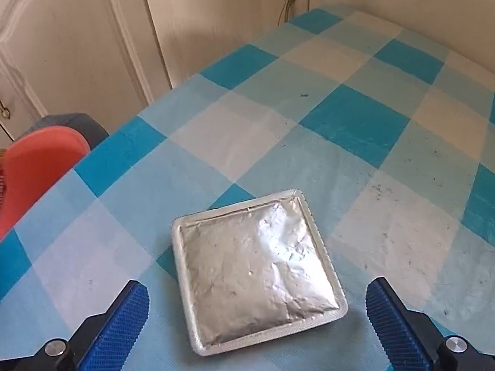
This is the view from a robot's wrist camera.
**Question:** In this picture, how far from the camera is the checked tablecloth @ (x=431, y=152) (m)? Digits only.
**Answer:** 0.166

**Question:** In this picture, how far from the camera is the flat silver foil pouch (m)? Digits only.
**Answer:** 0.122

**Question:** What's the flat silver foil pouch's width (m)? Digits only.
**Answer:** 0.063

